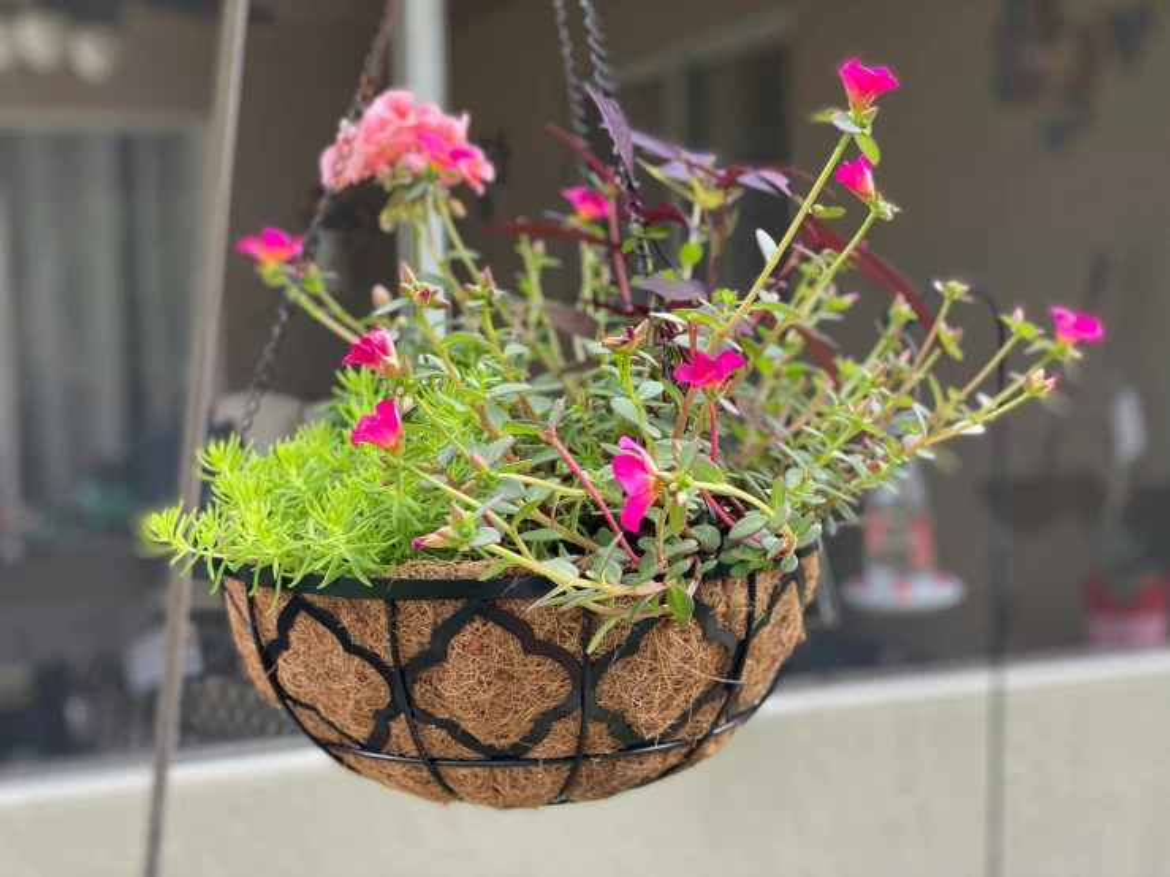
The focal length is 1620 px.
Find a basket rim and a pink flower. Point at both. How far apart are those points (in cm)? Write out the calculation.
Basket rim: at (429, 584), depth ≈ 93.6 cm
Pink flower: at (637, 482), depth ≈ 84.9 cm
Gap in the image plane ≈ 13.3 cm
Depth gap = 93.6 - 84.9 = 8.7 cm
Straight-line distance = √(gap in the image plane² + depth gap²) = √(13.3² + 8.7²) = 15.9 cm
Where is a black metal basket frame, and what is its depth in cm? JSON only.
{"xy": [528, 641], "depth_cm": 94.4}
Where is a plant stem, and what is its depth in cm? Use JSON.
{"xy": [779, 247], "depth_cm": 91.3}
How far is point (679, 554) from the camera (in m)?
0.935
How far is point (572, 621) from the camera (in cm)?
95.1
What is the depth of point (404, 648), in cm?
96.2
